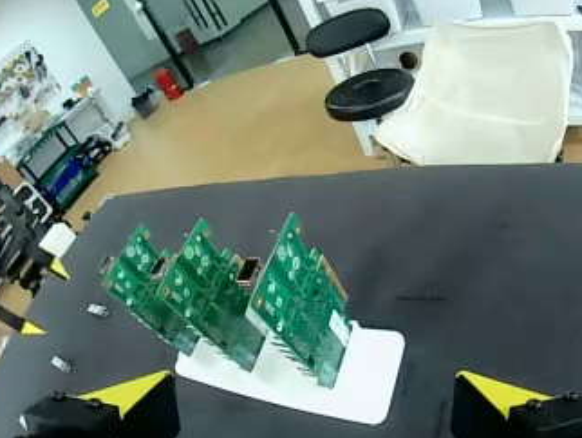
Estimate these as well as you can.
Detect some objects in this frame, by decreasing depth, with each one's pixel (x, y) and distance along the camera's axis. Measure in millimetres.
black round stool: [369, 95]; 1153 mm
beige chair: [481, 95]; 1057 mm
green circuit board: [132, 277]; 281 mm
green circuit board: [205, 283]; 258 mm
green circuit board: [299, 299]; 225 mm

